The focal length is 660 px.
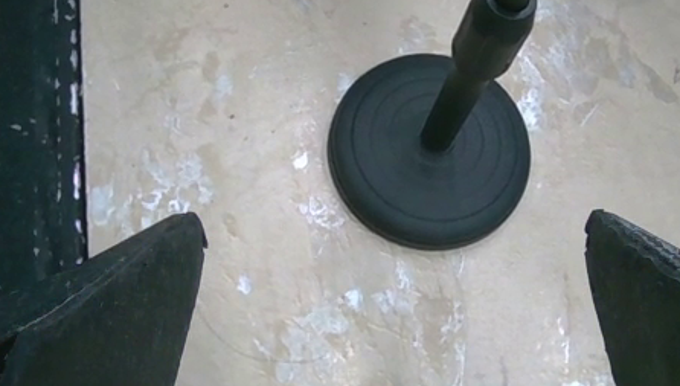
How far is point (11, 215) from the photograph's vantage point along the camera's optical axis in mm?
331

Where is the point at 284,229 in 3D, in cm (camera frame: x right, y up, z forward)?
(-2.7, -1.8, 34.2)

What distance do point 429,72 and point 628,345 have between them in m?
0.259

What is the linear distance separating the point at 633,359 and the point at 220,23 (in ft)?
1.021

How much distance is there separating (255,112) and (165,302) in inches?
9.50

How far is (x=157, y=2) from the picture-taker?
376mm

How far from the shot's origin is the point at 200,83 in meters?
0.363

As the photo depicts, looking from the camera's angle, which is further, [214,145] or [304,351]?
[214,145]

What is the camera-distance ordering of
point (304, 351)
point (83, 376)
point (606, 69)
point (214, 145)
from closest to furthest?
point (83, 376)
point (304, 351)
point (214, 145)
point (606, 69)

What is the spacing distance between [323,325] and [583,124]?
0.611 ft

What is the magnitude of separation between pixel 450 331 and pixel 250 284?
10.2 centimetres

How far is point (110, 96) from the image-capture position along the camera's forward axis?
35.7 cm

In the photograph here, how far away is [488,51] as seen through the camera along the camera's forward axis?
0.767 feet

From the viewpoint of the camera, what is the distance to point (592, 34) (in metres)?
0.392

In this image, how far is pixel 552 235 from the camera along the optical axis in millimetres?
351

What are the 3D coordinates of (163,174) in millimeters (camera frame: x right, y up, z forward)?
(-89, 10, 346)

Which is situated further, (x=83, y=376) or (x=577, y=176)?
(x=577, y=176)

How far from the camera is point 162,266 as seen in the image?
0.416ft

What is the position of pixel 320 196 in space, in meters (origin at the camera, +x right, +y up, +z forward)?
(-0.009, -0.001, 0.349)

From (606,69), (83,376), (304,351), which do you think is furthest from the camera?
(606,69)

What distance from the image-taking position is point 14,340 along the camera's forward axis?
0.083m

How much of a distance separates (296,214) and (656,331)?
0.823 ft

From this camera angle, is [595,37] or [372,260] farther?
[595,37]
